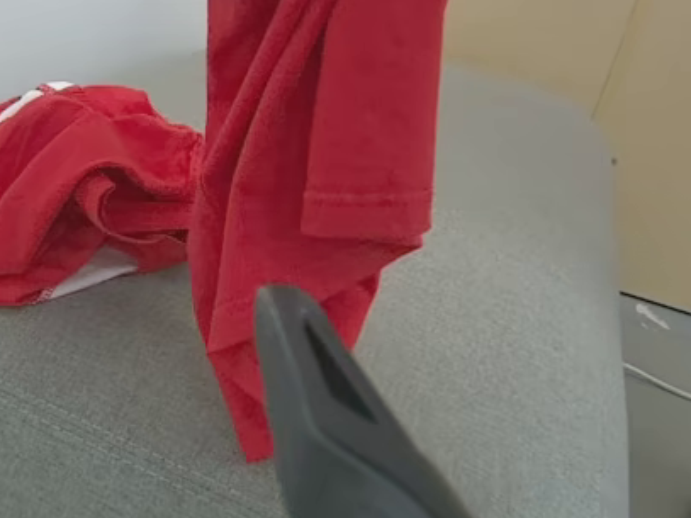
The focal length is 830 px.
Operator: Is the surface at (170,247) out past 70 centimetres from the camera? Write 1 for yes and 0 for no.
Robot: 0
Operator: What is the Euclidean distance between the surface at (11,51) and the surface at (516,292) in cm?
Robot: Around 60 centimetres
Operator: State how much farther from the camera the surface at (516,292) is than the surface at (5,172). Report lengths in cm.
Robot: Around 17 centimetres
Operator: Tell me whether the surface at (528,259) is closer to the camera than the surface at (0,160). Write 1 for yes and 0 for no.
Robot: 0
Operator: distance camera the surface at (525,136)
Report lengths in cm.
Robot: Around 101 centimetres
